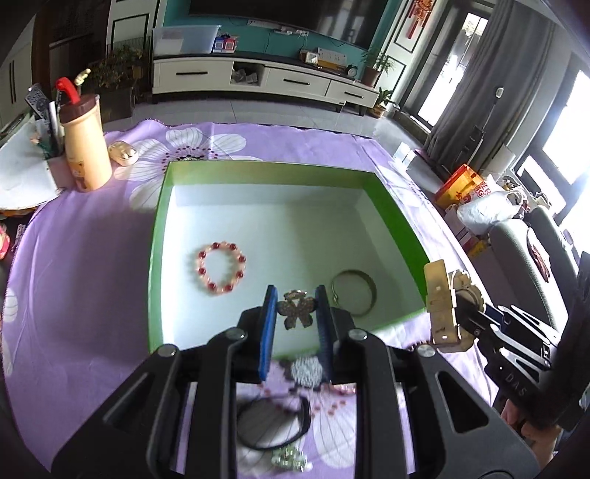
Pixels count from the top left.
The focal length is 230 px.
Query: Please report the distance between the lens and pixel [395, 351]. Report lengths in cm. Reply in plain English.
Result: Roughly 6.8 cm from the viewpoint.
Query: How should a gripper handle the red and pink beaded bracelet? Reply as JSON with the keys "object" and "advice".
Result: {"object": "beaded bracelet", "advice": "Grip it lightly by a few beads and lift slowly, without pulling hard, so the string does not stretch or snap."}
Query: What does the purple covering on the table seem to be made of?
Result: Fabric with a floral print
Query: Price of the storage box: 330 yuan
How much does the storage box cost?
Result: The storage box costs 330 yuan.
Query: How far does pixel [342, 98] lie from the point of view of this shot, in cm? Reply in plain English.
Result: Around 185.2 cm.
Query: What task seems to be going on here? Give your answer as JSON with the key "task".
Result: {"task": "Using grippers to pick up and move small accessories such as bracelets in or around an open box on a table"}
